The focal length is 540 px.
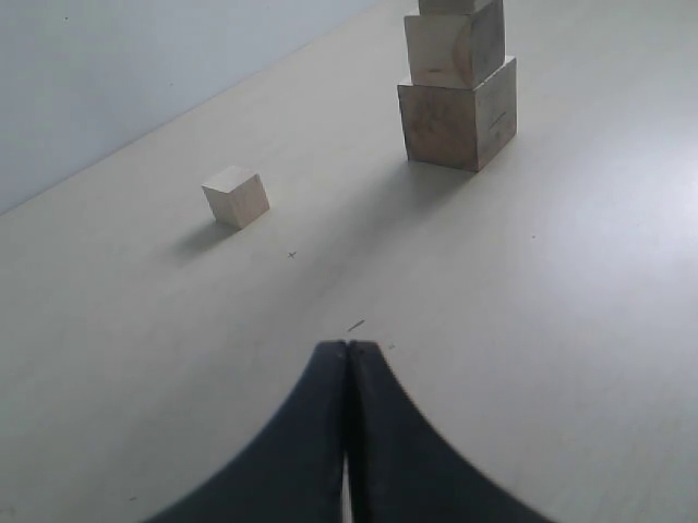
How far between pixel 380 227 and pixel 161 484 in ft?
0.772

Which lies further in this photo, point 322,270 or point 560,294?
point 322,270

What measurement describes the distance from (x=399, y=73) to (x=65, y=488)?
56.3 centimetres

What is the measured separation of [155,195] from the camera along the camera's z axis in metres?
0.579

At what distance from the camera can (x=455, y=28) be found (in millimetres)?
390

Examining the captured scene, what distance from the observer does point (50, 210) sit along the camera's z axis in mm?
607

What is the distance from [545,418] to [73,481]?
10.45 inches

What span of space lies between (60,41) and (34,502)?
0.507 metres

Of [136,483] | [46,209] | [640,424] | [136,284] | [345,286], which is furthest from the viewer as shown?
[46,209]

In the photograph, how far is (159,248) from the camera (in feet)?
1.611

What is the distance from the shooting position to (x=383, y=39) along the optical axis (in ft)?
2.642

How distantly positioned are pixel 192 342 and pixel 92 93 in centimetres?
42.5

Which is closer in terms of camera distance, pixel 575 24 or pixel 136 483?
pixel 136 483

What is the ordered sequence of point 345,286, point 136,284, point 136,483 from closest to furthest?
point 136,483 < point 345,286 < point 136,284

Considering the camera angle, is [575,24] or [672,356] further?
[575,24]

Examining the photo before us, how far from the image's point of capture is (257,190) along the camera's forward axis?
481 mm

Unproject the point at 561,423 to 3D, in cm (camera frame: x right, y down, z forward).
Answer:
(10.7, 9.3, 27.0)

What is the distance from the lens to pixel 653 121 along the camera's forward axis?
45.8 cm

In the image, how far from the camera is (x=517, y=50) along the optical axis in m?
0.647

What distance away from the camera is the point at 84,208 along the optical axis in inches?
23.36

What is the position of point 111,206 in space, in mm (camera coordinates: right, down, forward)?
(-252, -33, 580)

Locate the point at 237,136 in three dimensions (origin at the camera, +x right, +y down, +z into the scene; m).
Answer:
(-0.133, -0.122, 0.650)

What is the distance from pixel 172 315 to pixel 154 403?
8.1cm
